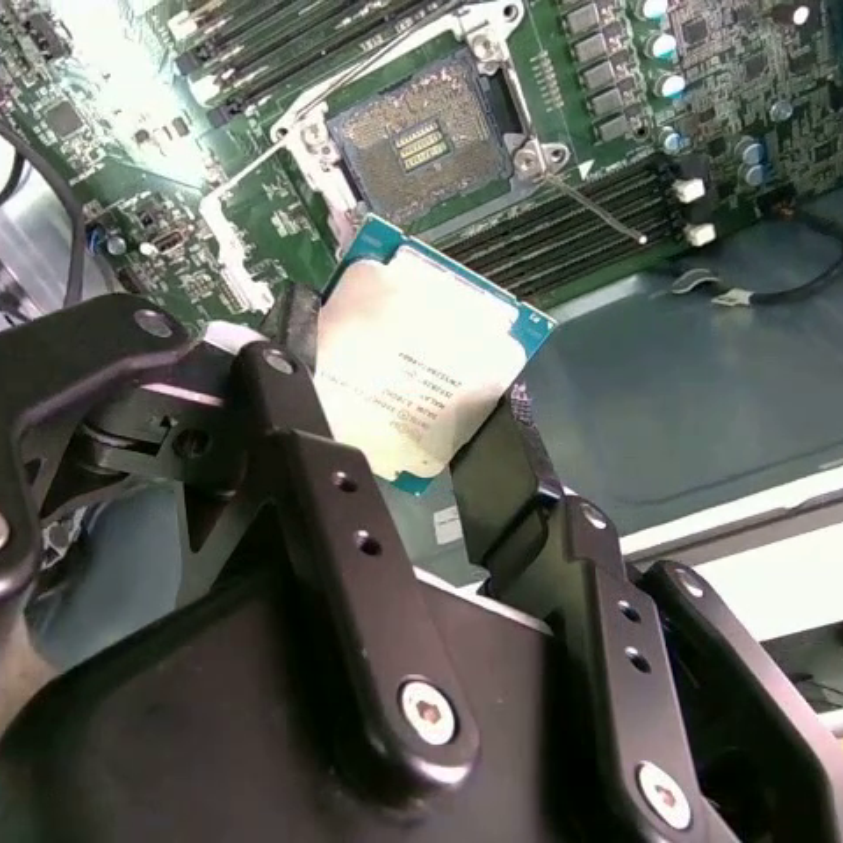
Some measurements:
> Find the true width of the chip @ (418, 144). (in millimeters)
58
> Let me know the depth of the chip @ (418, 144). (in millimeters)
273
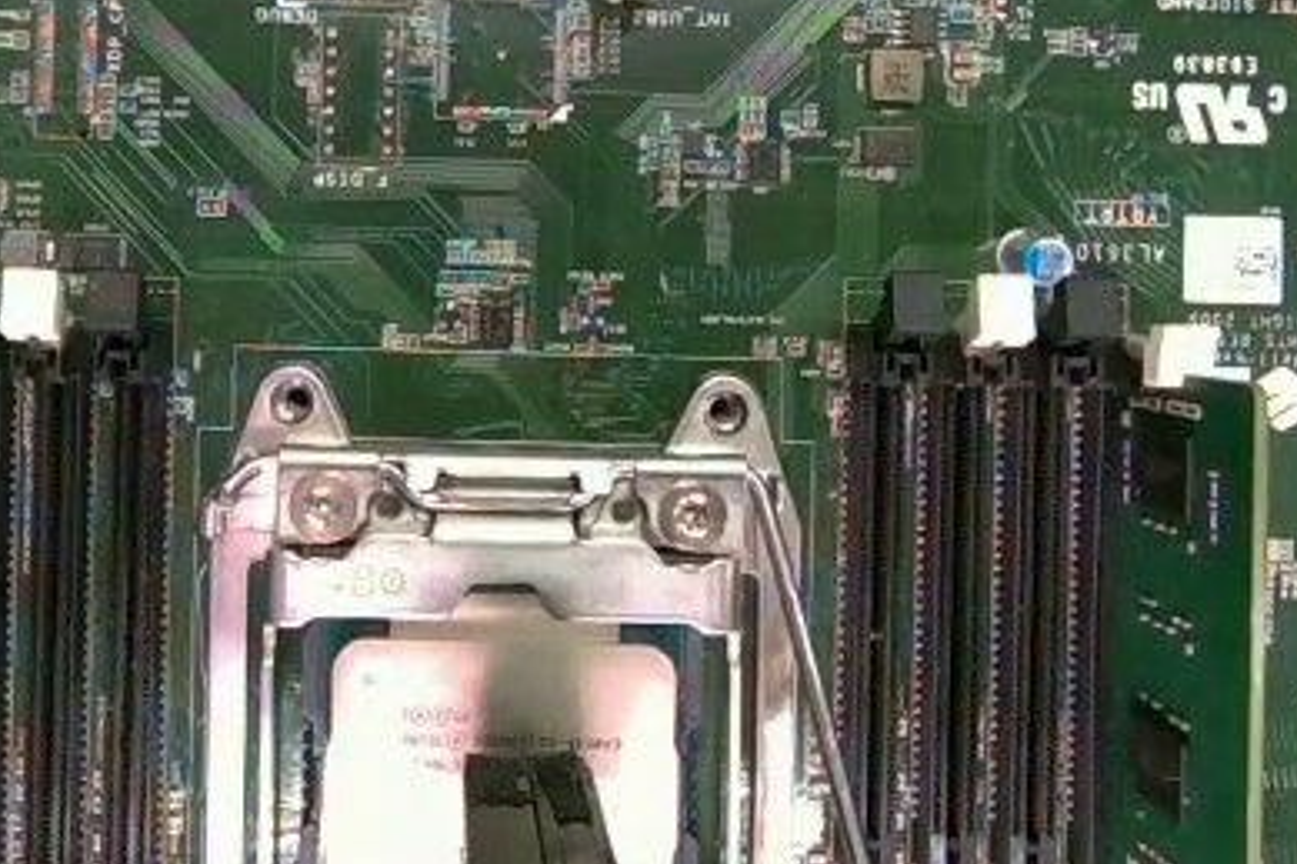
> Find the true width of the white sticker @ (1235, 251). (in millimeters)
13
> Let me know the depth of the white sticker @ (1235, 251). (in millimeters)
171
